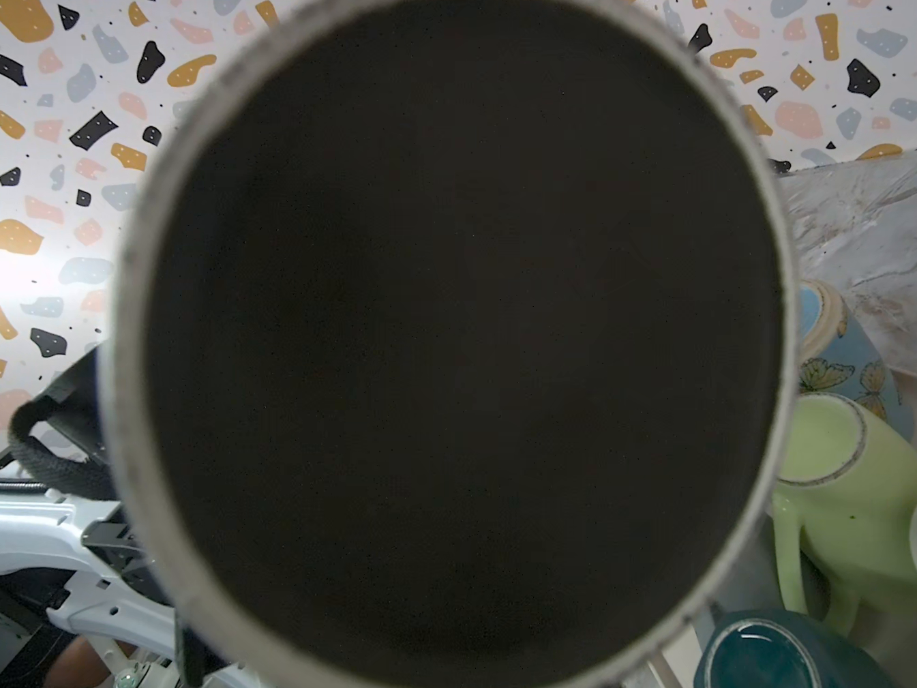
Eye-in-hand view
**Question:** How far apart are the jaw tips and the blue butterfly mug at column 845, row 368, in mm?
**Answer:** 273 mm, roughly.

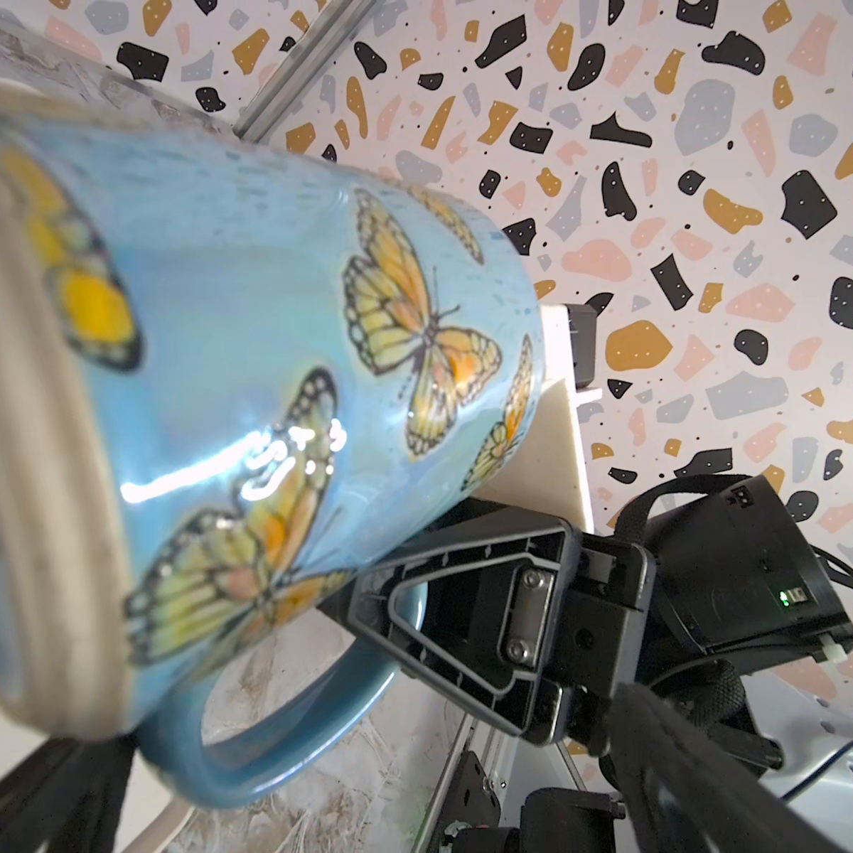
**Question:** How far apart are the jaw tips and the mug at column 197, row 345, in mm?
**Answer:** 77 mm, roughly.

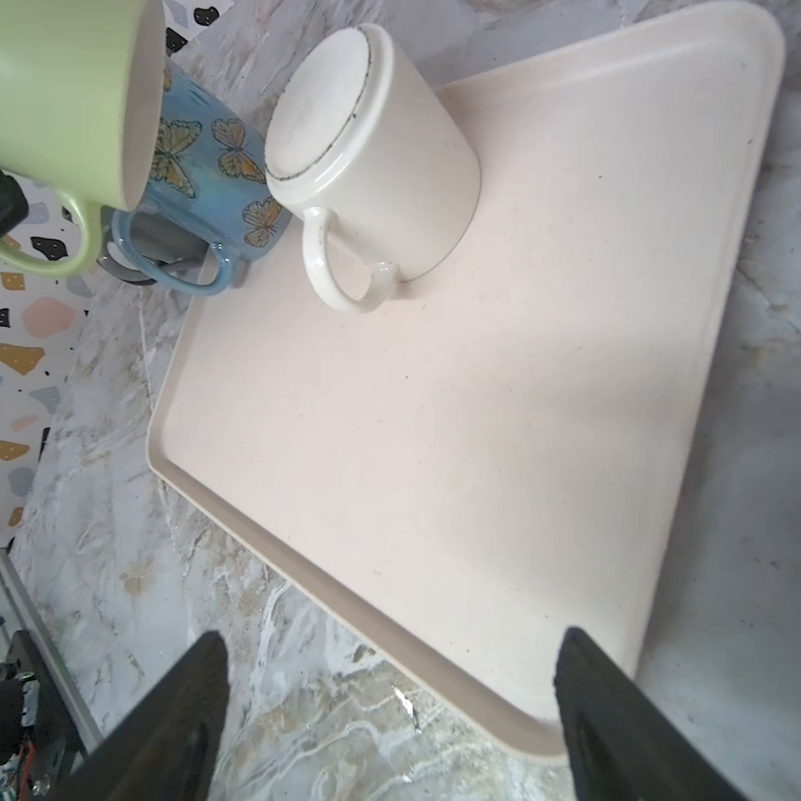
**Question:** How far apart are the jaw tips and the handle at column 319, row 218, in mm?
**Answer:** 168 mm, roughly.

